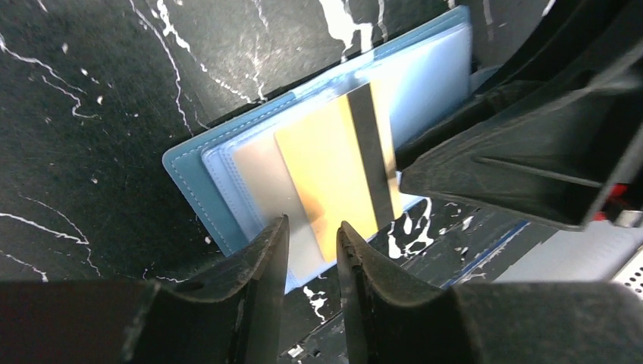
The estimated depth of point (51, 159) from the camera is 0.11 m.
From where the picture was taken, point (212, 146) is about 0.13 m away.
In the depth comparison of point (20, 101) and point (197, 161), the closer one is point (20, 101).
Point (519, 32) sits 0.19 m from the camera.
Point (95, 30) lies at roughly 0.10 m from the camera.
